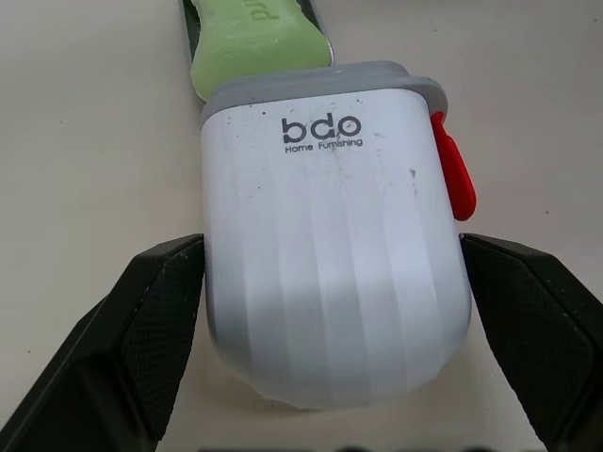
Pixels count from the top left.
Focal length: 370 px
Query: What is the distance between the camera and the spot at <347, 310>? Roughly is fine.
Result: 8 centimeters
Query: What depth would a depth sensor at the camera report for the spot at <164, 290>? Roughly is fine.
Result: 7 centimeters
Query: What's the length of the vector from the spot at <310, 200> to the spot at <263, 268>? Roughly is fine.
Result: 2 centimeters
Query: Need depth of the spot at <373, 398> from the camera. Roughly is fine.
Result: 8 centimeters
